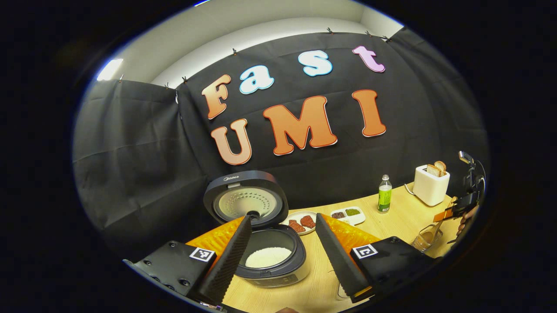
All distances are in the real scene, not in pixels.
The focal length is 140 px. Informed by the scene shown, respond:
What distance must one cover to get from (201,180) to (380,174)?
1.239 metres

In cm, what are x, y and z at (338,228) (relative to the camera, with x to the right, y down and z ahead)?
(5.4, 7.0, 10.2)

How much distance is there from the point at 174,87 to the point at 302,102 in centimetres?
128.9

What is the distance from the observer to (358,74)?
54.1 centimetres

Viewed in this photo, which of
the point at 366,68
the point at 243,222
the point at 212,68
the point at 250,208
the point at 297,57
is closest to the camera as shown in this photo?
the point at 243,222

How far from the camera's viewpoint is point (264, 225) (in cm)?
42.8

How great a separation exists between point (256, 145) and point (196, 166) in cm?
58.2

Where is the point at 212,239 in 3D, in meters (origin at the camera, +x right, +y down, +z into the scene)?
(-0.054, 0.075, 0.087)

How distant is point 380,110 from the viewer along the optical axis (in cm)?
53.4

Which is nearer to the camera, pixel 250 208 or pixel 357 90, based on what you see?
pixel 250 208

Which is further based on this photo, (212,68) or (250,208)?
(212,68)

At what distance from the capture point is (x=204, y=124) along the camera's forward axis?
3.052ft

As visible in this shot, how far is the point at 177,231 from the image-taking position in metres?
0.600

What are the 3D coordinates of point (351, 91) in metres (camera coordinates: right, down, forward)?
(0.392, -0.410, 0.583)

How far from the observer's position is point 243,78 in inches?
30.06

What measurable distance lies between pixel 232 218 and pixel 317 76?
86.2 cm

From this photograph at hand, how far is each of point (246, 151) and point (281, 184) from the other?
1.034 feet

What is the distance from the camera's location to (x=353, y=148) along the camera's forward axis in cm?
64.0

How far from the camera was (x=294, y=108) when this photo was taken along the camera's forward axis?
0.703 metres

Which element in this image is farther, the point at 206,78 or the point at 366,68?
the point at 206,78

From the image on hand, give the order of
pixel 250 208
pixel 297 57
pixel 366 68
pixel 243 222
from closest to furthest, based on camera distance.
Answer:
pixel 243 222 < pixel 250 208 < pixel 366 68 < pixel 297 57

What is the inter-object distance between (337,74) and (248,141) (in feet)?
2.309

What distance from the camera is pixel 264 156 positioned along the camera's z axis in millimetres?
828
